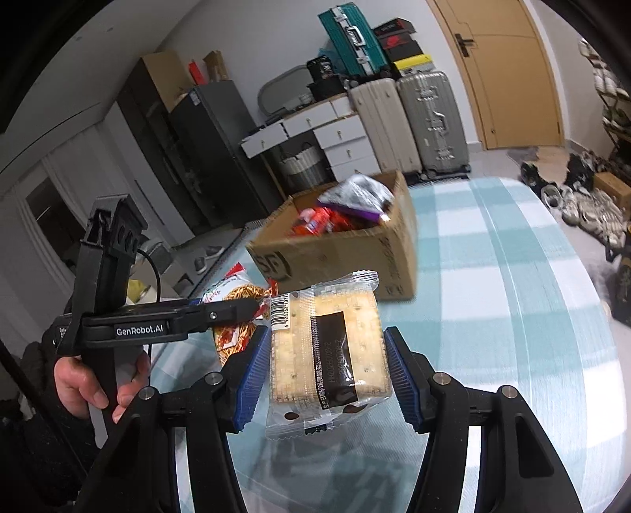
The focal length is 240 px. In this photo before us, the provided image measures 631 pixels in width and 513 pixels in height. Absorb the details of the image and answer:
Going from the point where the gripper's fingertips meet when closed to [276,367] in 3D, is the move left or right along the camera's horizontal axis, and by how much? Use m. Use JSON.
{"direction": "left", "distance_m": 0.025}

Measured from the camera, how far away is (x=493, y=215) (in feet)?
1.112

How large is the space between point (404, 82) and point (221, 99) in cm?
176.9

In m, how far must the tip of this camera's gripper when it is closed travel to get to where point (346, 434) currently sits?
0.134

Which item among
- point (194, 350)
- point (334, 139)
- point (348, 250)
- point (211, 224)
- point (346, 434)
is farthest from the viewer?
point (211, 224)

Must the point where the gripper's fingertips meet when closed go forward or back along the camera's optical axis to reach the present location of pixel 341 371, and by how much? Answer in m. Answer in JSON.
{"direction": "back", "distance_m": 0.030}

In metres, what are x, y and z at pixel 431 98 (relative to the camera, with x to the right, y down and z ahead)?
(0.731, -1.221, 1.244)

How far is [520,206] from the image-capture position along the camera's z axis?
325 mm

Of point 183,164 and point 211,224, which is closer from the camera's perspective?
point 183,164

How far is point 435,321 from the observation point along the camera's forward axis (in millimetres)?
253

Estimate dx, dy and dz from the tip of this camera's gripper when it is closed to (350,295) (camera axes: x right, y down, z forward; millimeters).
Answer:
(12, -24, 5)

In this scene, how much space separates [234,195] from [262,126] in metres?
0.840

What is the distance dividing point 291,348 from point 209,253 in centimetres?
251.4

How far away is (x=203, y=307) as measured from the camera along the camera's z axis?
163 millimetres

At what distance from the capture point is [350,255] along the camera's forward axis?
0.889 ft

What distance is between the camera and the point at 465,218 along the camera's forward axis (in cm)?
36.4

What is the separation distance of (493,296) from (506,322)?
40 mm

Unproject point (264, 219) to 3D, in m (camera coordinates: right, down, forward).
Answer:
(-0.659, -0.567, 2.452)

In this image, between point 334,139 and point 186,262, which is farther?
point 186,262

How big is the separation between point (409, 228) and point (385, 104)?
1.622 meters

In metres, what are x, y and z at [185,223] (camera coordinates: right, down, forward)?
(-2.032, -0.714, 2.988)

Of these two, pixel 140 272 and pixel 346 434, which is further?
pixel 140 272

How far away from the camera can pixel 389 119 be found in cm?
147.2

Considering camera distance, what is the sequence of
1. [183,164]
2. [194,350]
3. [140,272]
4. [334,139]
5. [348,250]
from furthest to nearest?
1. [183,164]
2. [334,139]
3. [140,272]
4. [194,350]
5. [348,250]

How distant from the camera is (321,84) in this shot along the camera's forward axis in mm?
1462

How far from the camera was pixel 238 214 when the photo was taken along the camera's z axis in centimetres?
256.3

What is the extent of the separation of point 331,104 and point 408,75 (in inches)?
25.00
